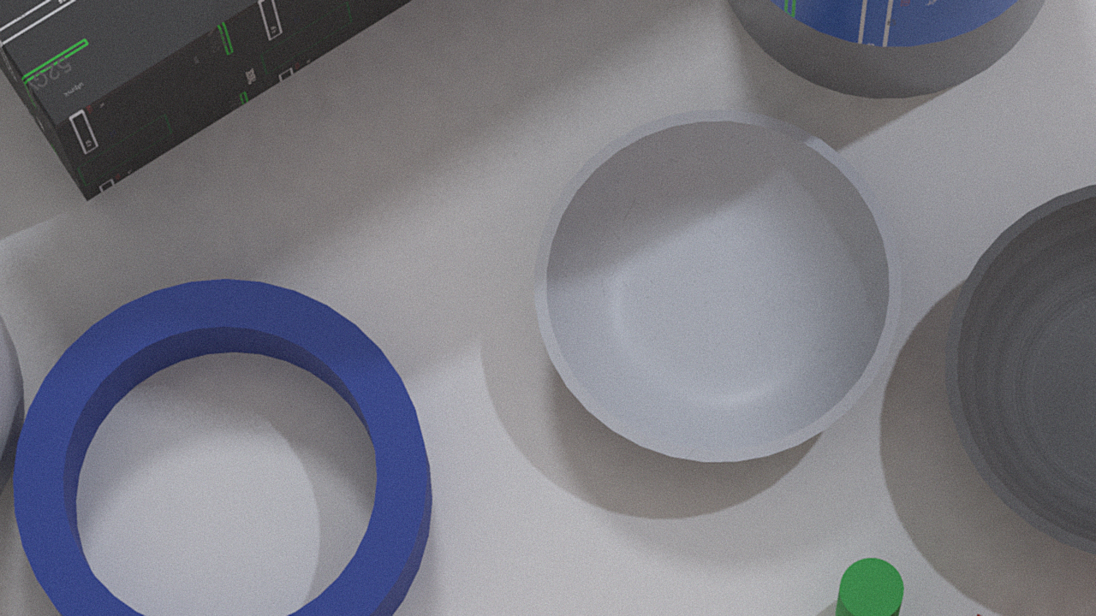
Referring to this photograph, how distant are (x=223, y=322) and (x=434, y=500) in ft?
0.224

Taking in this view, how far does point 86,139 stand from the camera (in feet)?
3.460

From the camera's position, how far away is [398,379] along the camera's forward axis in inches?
41.49

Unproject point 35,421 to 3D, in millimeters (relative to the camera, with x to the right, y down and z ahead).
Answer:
(-124, 28, 1054)

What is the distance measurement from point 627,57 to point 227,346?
126 millimetres

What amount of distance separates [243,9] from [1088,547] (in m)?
0.240

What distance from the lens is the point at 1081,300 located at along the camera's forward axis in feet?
3.523

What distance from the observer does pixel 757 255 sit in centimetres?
108.0

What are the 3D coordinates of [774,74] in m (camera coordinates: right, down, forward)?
(0.057, -0.059, 1.097)

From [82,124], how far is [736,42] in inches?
6.72

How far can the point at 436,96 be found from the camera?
3.604ft

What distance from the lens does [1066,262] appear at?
1.070 m

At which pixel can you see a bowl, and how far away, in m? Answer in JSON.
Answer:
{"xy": [717, 286], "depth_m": 1.079}

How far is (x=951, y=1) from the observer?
40.53 inches

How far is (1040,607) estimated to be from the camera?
1058 mm
